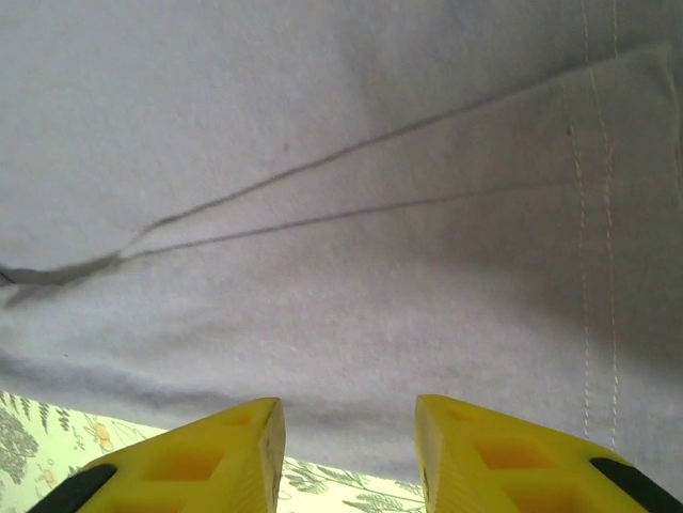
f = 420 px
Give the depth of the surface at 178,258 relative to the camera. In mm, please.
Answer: About 175 mm.
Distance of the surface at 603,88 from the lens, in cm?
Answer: I'd estimate 10.1 cm.
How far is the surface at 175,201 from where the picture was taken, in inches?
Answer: Approximately 6.7 in.
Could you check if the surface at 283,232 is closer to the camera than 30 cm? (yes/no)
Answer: Yes.
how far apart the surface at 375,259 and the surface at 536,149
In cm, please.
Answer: Approximately 5.7 cm.
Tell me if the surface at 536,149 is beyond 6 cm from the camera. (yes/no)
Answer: Yes.
